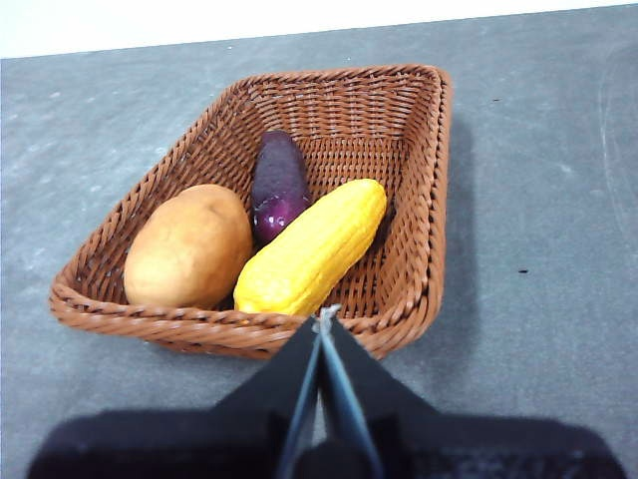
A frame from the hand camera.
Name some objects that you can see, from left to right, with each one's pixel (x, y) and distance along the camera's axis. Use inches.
- purple eggplant: [280, 193]; 11.1 in
- yellow corn cob: [293, 274]; 8.9 in
- brown wicker basket: [390, 125]; 15.5 in

